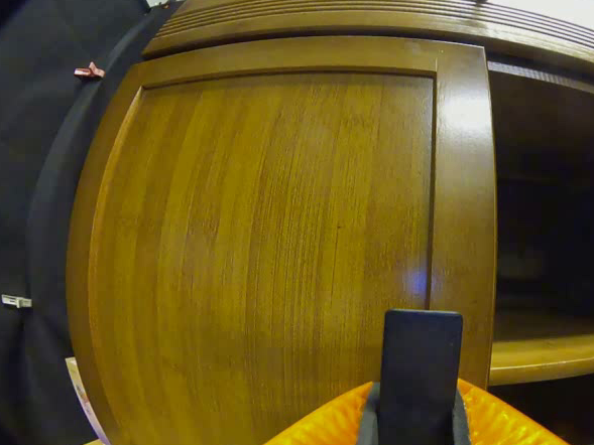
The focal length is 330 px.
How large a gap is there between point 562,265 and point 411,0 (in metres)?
0.528

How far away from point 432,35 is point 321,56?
7.8cm

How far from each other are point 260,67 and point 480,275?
0.196 meters

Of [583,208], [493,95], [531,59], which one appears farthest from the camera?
[583,208]

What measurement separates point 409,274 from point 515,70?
0.178 metres

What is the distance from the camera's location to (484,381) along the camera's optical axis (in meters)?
0.128

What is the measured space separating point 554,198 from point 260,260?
0.533 meters

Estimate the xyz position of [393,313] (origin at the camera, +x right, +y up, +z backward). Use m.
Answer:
(0.035, -0.039, -0.113)

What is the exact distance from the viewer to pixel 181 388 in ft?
0.553

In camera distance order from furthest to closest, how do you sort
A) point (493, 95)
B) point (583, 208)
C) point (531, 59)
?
point (583, 208) > point (493, 95) > point (531, 59)

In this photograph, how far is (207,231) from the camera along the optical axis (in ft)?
0.589

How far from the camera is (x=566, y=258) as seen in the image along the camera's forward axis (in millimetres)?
410

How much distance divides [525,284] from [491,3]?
19.19 inches

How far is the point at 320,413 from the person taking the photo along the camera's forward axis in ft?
0.358

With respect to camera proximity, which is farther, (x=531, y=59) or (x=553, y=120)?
(x=553, y=120)

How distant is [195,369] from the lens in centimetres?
16.8

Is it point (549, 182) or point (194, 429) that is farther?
point (549, 182)

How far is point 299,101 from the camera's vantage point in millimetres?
182

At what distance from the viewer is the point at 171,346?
0.173 metres

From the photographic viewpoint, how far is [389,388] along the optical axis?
0.105 m

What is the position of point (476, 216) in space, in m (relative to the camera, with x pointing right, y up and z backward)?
(0.090, 0.004, -0.145)

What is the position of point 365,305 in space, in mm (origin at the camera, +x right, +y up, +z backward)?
(32, -47, -152)
